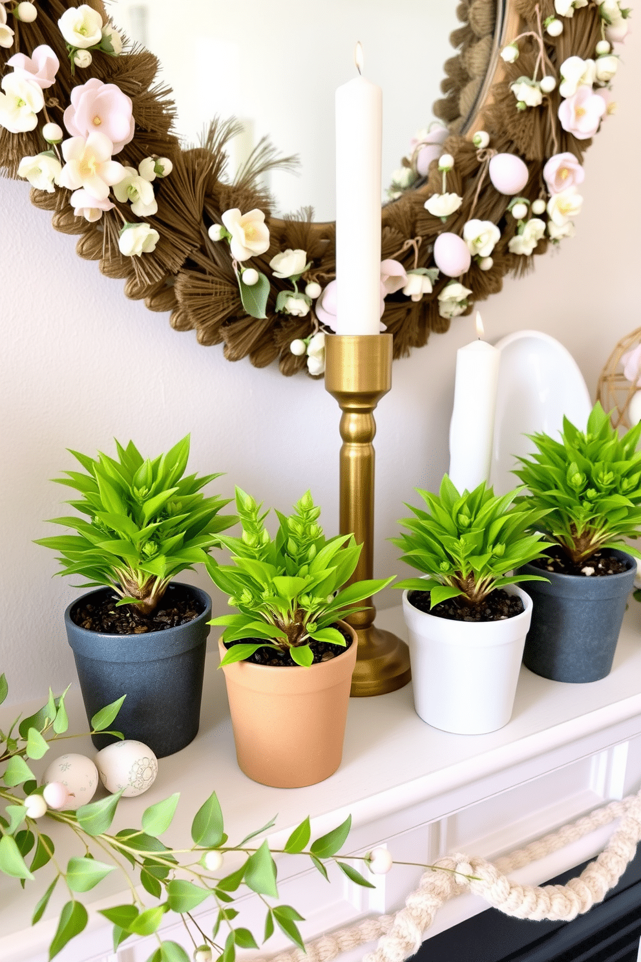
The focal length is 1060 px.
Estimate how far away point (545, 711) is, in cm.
85.1
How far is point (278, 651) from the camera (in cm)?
74.6
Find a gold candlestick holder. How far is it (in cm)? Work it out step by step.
Position in the image: (357, 492)
Edges: (354, 337), (377, 692)
Size in the image = √((377 - 354)² + (692 - 337)²) = 356 px
True size ≈ 29.0 cm
Distance = focal length × true size / size in the image = 1060 × 29.0 / 356 = 86.3 cm
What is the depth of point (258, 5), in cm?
86.2
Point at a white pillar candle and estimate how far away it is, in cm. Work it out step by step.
Position in the image: (359, 205)
Edges: (357, 332), (359, 46)
Size in the image = √((359 - 357)² + (332 - 46)²) = 286 px
True size ≈ 21.8 cm
Distance = focal length × true size / size in the image = 1060 × 21.8 / 286 = 80.8 cm
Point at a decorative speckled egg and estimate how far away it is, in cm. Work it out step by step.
Position in the image: (127, 768)
Edges: (96, 761), (157, 774)
Size in the image = √((157 - 96)² + (774 - 761)²) = 62 px
True size ≈ 4.2 cm
Distance = focal length × true size / size in the image = 1060 × 4.2 / 62 = 71.8 cm
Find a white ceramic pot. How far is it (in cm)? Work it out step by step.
Position in the image: (466, 668)
Edges: (445, 729), (508, 585)
Size in the image = √((508 - 445)² + (729 - 585)²) = 157 px
True size ≈ 11.9 cm
Distance = focal length × true size / size in the image = 1060 × 11.9 / 157 = 80.3 cm
